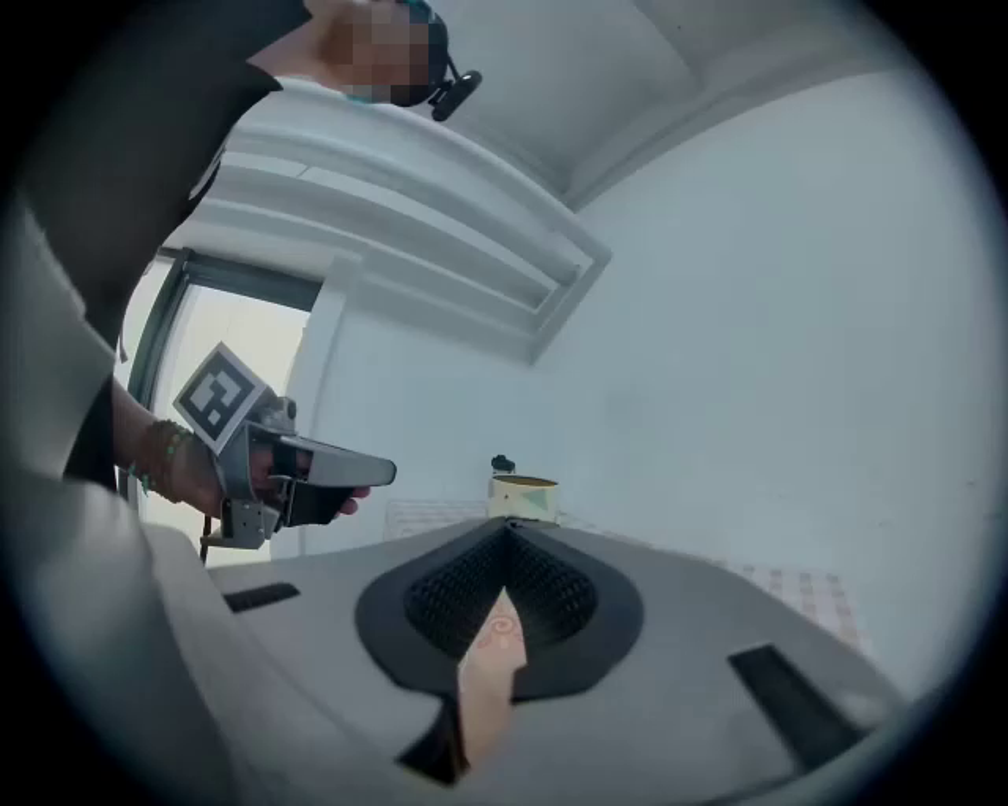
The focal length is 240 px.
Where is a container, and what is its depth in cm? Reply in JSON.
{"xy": [522, 496], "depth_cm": 49.7}
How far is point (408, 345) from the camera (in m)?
0.96
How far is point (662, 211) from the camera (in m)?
0.74
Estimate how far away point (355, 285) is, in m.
0.85
